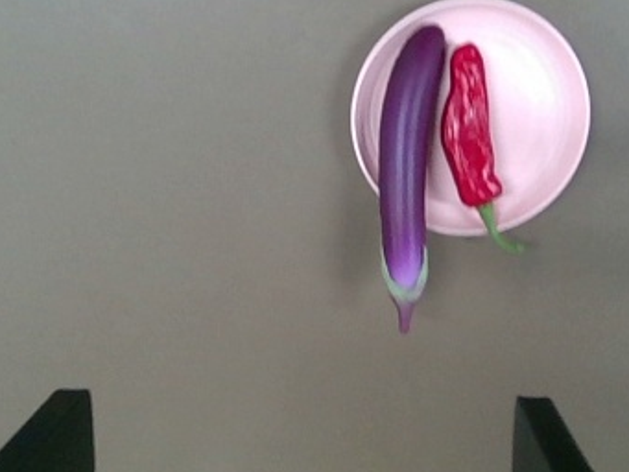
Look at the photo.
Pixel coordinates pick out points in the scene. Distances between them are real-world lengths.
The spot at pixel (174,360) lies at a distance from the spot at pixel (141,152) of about 20.0 cm.
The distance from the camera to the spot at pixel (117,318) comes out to 68.2 cm.
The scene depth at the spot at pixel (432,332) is 67.1 cm.
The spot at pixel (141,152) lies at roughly 63.3 cm from the camera.
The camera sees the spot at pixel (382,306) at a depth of 66.6 cm.
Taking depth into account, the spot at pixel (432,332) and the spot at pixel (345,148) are 19.2 cm apart.
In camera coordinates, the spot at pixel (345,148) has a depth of 62.3 cm.
